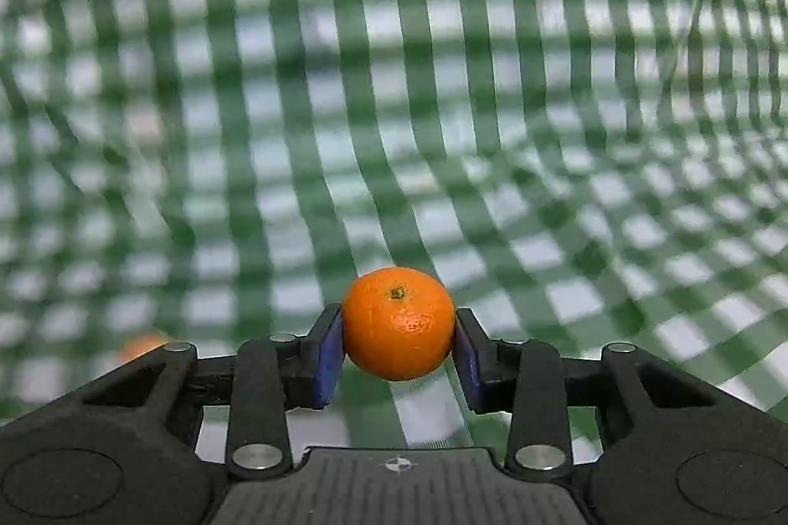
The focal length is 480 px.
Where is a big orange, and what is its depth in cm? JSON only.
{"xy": [398, 315], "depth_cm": 12.5}
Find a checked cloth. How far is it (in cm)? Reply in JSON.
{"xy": [206, 72], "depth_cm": 41.1}
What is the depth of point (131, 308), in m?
0.29
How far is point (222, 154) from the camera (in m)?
0.42
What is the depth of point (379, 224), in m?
0.37
